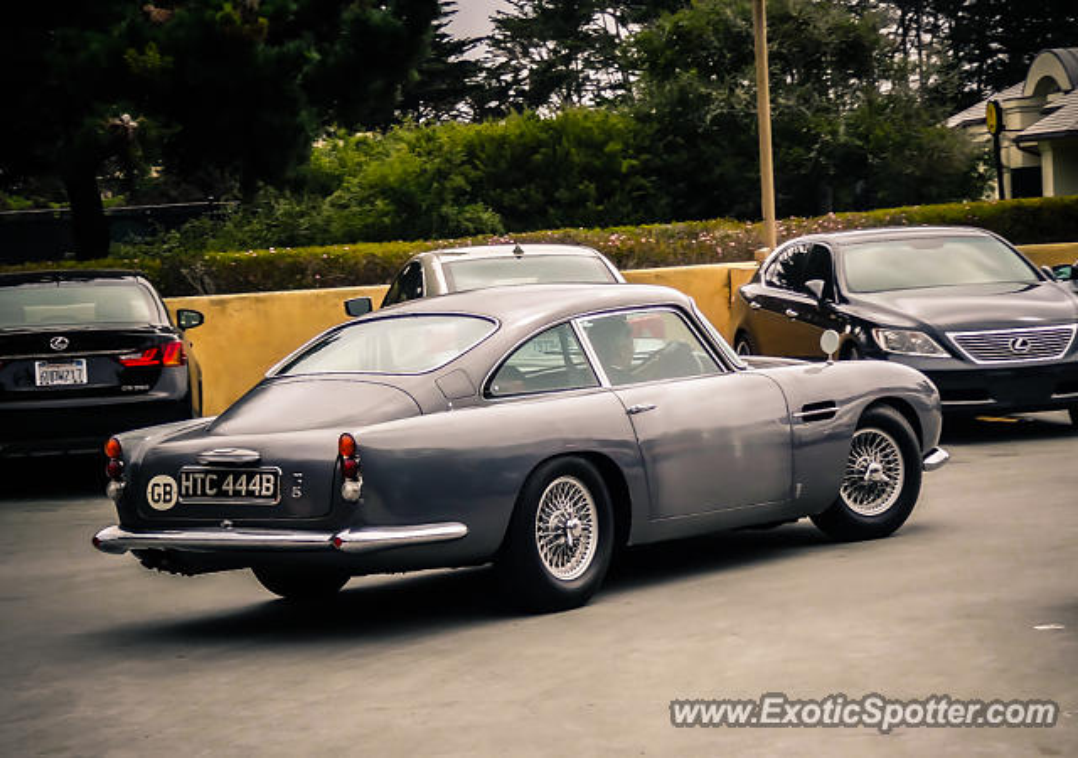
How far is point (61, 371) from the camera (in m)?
13.027
